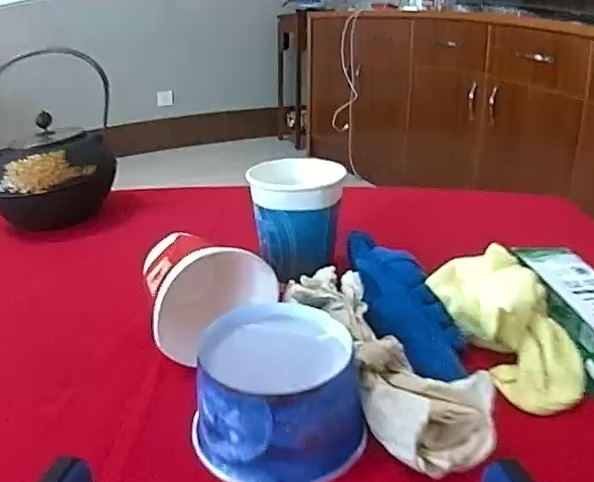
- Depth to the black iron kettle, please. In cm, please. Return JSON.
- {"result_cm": 44.1}
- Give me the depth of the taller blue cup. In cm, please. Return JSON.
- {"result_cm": 32.5}
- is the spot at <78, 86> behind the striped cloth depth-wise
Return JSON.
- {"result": null}
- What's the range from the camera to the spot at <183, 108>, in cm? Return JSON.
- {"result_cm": 270.8}
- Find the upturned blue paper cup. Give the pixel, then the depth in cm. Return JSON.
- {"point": [277, 412], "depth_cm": 18.4}
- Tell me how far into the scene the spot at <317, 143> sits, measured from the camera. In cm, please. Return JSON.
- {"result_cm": 245.3}
